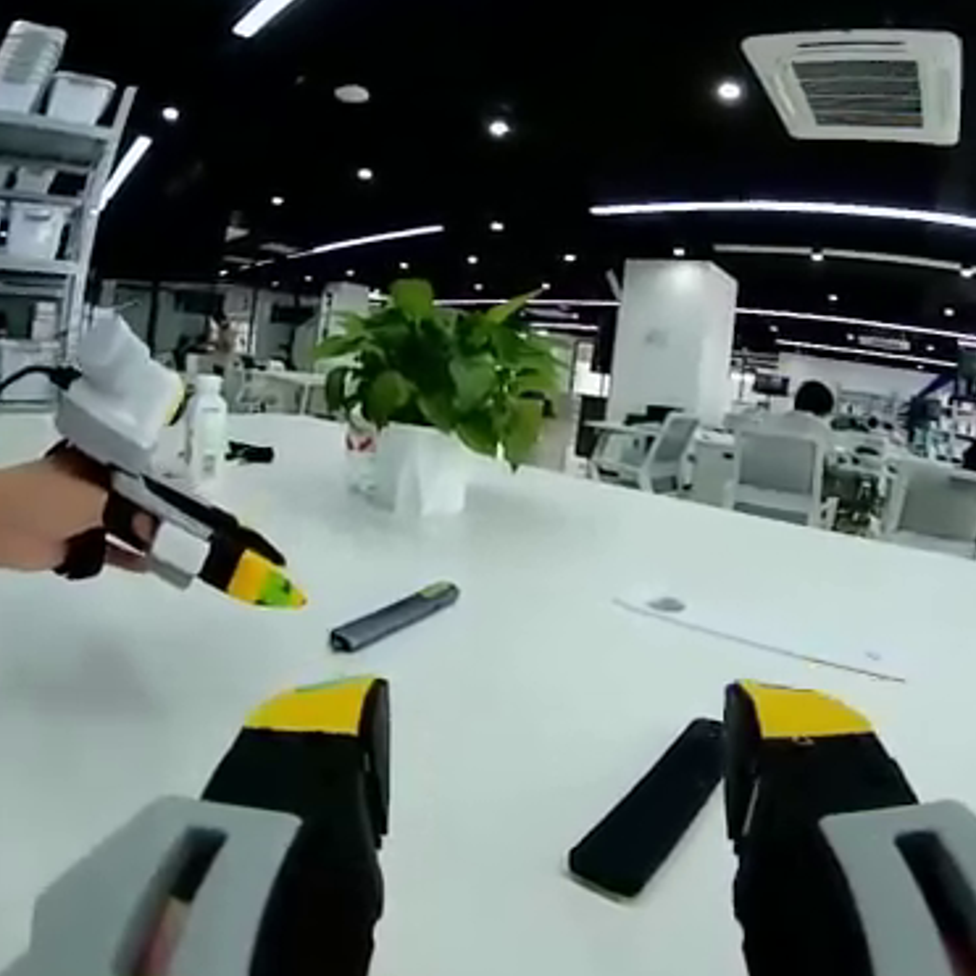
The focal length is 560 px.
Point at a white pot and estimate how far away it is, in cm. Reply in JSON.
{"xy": [419, 459], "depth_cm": 74.1}
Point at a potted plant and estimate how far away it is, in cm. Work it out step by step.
Position in the image: (440, 380)
Opposite edges: (395, 286), (483, 453)
Apparent size = sqrt((483 - 395)^2 + (453 - 286)^2) = 189 px
Real size ≈ 25.1 cm
Depth = focal length * real size / apparent size = 560 * 25.1 / 189 = 74.4 cm
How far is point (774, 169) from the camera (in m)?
3.33
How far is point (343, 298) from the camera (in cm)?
516.6
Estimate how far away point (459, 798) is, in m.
0.23
